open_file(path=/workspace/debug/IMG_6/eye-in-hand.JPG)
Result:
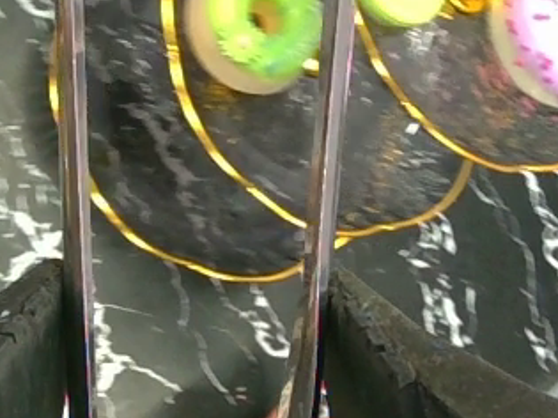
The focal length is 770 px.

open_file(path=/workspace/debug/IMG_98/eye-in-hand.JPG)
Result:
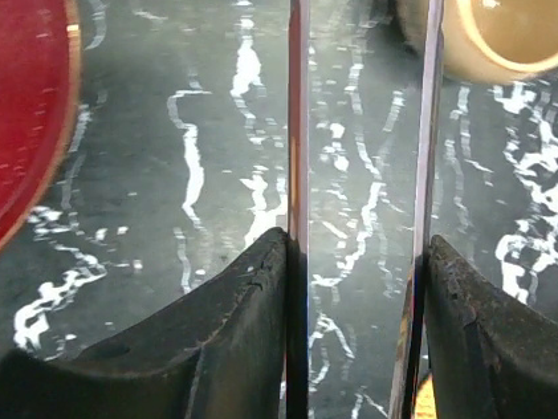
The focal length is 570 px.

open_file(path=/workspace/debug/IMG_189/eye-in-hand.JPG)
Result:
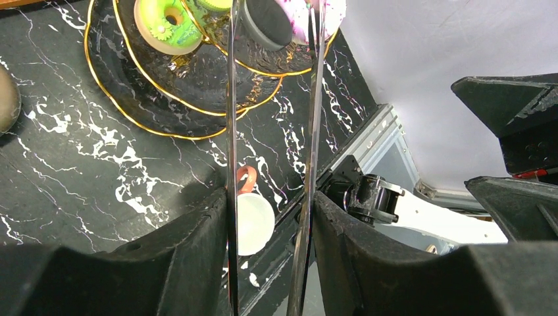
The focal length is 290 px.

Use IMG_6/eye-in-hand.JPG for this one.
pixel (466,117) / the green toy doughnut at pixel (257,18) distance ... 4.5 inches
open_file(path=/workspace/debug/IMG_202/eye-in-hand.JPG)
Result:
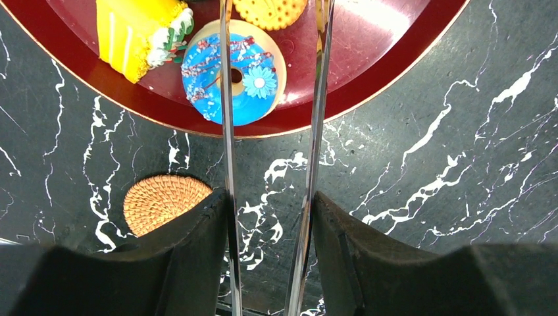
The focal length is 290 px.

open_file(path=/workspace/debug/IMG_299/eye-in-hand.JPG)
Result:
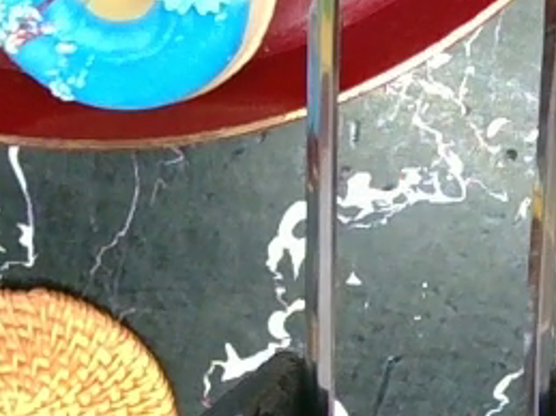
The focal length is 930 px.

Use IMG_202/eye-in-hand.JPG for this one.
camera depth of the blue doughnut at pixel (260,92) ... 6.9 inches
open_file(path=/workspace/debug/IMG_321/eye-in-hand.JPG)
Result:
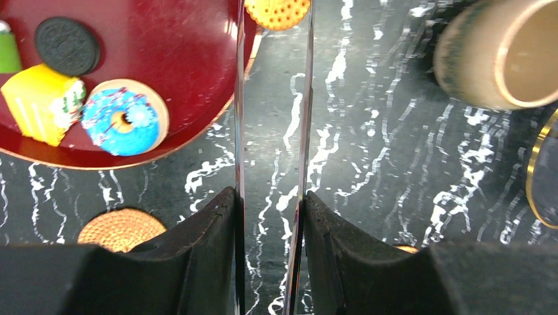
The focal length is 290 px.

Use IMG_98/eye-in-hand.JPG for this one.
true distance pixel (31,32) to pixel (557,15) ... 11.3 inches
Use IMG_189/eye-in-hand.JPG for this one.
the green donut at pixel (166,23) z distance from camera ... 10.7 inches
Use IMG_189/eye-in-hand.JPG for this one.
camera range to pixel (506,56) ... 18.7 inches
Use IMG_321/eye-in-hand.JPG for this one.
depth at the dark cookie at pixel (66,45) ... 9.1 inches
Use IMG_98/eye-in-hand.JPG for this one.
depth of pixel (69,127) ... 12.1 inches
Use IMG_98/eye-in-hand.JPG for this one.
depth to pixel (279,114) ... 14.0 inches
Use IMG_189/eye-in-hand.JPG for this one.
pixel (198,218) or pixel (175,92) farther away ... Pixel (175,92)
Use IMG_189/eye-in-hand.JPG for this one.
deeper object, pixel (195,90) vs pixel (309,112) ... Pixel (309,112)
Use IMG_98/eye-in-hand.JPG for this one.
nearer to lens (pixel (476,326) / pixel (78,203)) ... Pixel (476,326)
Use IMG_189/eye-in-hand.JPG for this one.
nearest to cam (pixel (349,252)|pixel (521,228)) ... Pixel (349,252)
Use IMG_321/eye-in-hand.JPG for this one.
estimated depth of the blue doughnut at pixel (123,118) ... 10.1 inches
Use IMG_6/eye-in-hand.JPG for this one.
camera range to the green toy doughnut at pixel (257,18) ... 14.0 inches
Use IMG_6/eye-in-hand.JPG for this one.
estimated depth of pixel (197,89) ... 13.9 inches
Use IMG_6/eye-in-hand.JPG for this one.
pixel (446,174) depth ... 16.2 inches
